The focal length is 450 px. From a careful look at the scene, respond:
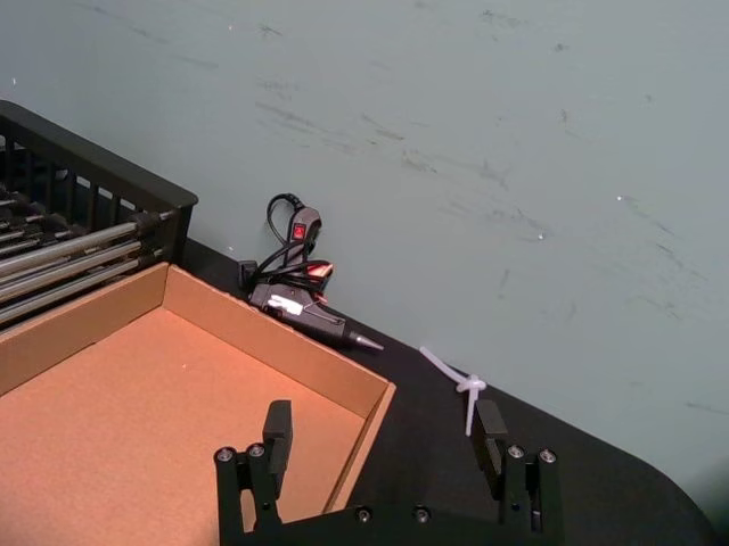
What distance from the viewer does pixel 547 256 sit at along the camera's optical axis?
367mm

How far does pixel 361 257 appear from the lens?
42.2cm

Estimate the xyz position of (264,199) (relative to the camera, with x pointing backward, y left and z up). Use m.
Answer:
(-0.433, 0.099, 0.077)

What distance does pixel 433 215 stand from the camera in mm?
385

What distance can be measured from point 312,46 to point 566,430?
0.41 meters

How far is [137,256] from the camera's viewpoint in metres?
0.33

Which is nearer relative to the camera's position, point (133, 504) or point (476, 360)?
point (133, 504)

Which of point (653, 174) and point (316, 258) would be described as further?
point (316, 258)

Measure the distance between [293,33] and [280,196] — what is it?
137 millimetres

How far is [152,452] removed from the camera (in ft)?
0.83

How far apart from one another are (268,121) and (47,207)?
0.20m

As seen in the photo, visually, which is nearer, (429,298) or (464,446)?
(464,446)

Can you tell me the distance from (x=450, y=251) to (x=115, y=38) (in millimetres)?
376

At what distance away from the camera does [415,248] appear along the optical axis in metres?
0.40

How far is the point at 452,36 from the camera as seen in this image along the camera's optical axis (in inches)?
13.09

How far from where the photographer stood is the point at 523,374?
1.359ft

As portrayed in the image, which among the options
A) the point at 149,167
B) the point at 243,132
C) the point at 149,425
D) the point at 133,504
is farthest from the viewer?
the point at 149,167

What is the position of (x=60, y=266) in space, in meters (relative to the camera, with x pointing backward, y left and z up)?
(-0.264, 0.182, 0.008)

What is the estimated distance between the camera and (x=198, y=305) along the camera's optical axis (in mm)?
351

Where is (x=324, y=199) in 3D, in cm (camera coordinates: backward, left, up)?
(-41.3, 4.0, 7.4)

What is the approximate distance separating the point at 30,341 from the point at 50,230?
0.560 ft

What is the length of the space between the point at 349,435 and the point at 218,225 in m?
0.26

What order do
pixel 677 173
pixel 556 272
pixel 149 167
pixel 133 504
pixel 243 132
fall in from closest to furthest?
pixel 133 504
pixel 677 173
pixel 556 272
pixel 243 132
pixel 149 167
